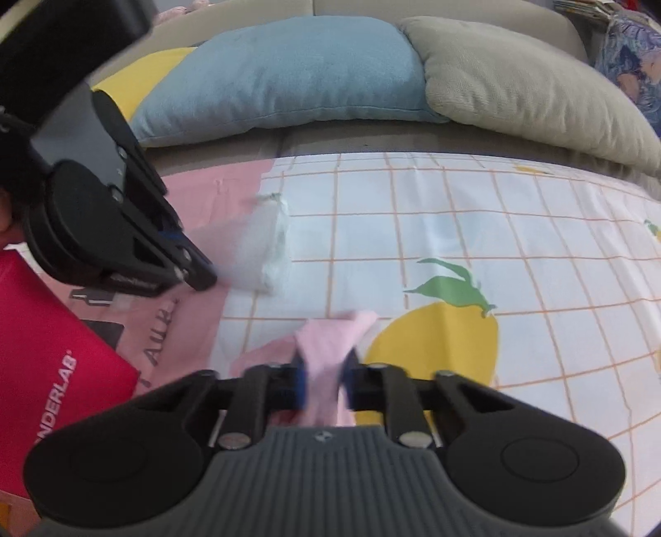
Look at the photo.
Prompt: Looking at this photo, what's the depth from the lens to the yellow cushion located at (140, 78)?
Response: 41.7 cm

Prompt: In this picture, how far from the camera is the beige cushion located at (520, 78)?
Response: 25.3 cm

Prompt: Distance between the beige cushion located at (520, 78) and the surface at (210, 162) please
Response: 41.8 cm

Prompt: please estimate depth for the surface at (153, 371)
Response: 17.5 cm

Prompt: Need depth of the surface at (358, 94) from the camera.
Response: 31.6 cm

